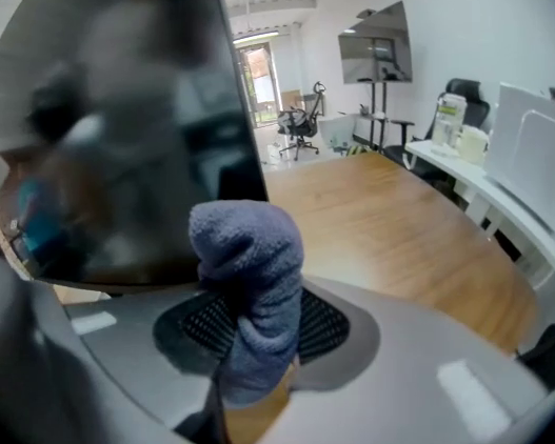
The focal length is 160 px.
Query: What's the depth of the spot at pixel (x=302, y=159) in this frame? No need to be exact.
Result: Approx. 2.3 m
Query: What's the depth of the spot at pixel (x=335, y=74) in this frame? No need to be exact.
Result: Approx. 2.2 m
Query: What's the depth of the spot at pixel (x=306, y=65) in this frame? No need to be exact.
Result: Approx. 3.0 m
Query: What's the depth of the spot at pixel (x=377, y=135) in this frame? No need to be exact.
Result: Approx. 2.1 m
